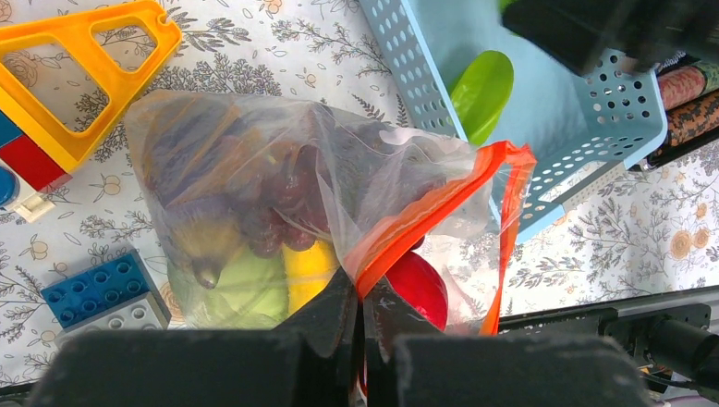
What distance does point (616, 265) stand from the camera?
1.597 feet

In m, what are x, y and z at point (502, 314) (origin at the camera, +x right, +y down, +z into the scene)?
(0.161, 0.125, 0.439)

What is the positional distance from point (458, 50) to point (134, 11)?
0.904ft

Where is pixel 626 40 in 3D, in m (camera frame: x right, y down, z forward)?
(0.154, -0.094, 0.226)

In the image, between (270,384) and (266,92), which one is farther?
(266,92)

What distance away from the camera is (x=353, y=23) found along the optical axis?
0.353 metres

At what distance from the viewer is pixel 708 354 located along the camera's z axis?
43.5 cm

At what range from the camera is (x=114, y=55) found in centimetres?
30.0

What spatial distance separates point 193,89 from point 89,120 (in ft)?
0.256

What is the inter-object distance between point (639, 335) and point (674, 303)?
0.251ft

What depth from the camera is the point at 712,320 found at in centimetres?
55.6

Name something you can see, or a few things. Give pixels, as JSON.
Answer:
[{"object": "orange-red zipper", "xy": [426, 211]}]

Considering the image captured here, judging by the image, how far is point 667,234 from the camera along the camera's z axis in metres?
0.510

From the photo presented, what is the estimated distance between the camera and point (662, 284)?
51.8 centimetres

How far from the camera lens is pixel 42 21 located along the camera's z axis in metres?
0.262

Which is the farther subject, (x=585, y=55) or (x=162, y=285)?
(x=162, y=285)

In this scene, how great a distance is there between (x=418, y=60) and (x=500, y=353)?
0.293 meters

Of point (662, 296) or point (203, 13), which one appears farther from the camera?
point (662, 296)
